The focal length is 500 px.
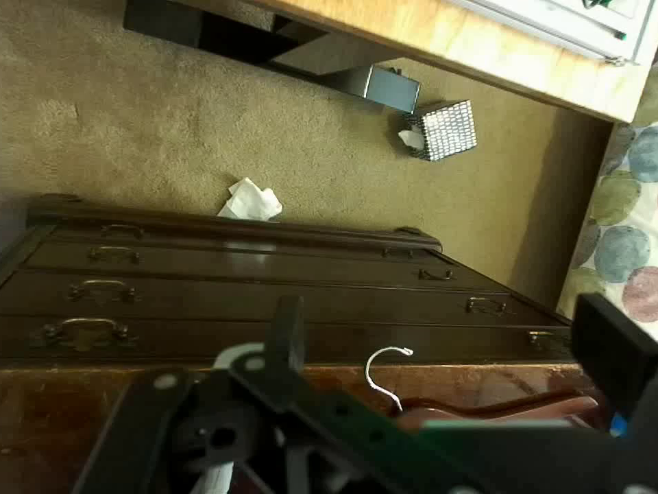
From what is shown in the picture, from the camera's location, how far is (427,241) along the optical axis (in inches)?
48.91

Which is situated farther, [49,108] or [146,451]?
[49,108]

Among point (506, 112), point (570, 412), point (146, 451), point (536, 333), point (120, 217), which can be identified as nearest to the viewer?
point (146, 451)

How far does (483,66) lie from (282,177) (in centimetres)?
73.6

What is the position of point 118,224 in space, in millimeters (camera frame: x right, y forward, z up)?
(-421, 1025, 45)

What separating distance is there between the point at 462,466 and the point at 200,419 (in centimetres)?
5.8

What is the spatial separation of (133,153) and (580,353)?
3.632 feet

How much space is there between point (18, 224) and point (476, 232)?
1.122 m

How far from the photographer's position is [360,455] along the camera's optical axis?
0.261 feet

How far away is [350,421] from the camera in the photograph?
8.8 cm

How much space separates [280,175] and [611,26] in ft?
2.617

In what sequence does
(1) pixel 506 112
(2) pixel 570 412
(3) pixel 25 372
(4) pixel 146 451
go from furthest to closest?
(1) pixel 506 112 → (2) pixel 570 412 → (3) pixel 25 372 → (4) pixel 146 451

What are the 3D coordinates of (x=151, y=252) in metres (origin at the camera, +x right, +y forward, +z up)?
(-0.301, 0.865, -0.009)

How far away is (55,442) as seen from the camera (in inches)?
16.57

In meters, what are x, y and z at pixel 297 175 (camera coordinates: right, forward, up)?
(-0.077, 1.224, 0.174)

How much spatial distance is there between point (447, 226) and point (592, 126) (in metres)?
0.539

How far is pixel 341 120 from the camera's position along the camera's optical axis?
4.027 ft

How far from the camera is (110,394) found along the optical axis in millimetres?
423

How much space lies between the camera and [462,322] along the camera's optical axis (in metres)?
0.700

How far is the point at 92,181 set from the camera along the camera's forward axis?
1103 millimetres

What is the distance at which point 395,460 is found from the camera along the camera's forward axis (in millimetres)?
77

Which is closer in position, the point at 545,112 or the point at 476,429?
the point at 476,429
